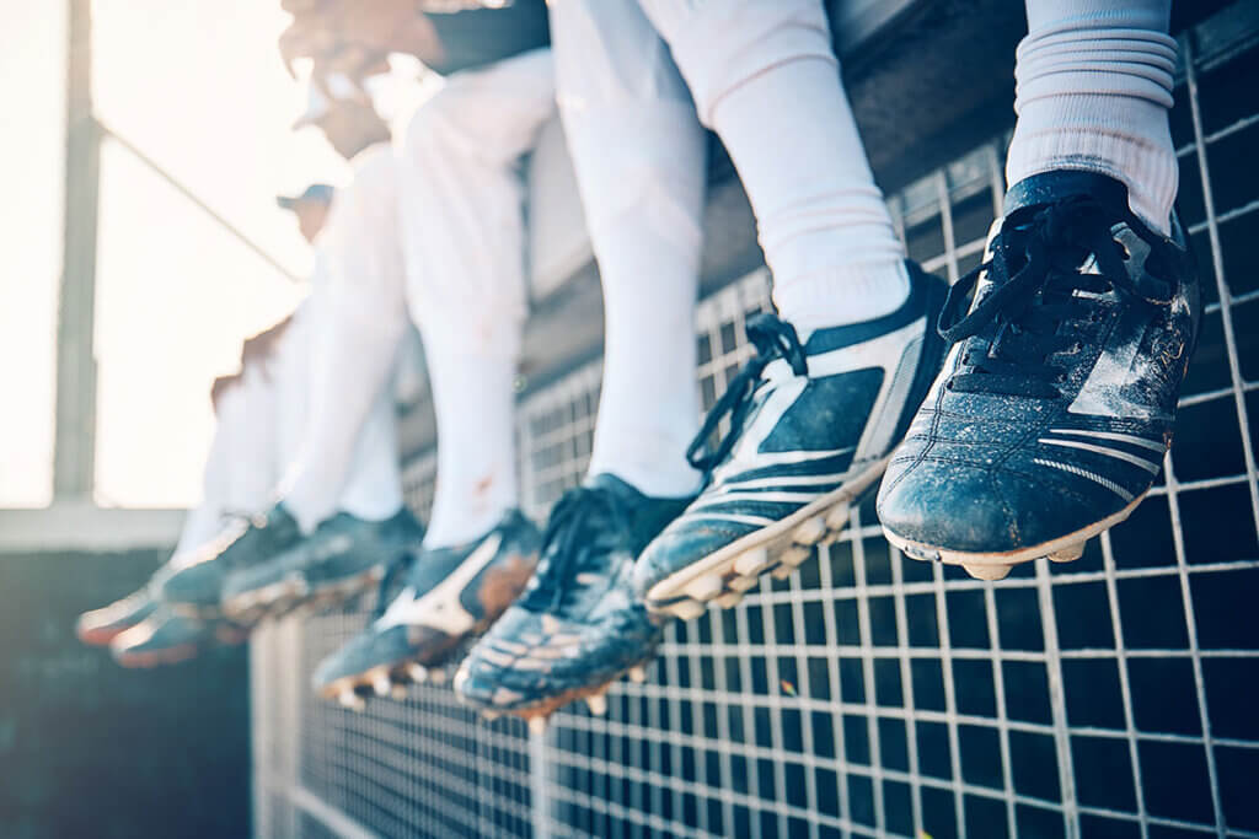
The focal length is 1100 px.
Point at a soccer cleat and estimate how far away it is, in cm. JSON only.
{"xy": [1049, 382], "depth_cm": 50.0}
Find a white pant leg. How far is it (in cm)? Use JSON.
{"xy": [471, 277], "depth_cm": 107.3}
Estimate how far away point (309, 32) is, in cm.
109.3
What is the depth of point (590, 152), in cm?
81.8
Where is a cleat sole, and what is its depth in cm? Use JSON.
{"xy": [1016, 557], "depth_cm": 47.1}
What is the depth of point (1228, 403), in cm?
64.7
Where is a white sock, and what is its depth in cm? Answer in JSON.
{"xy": [648, 359], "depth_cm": 77.2}
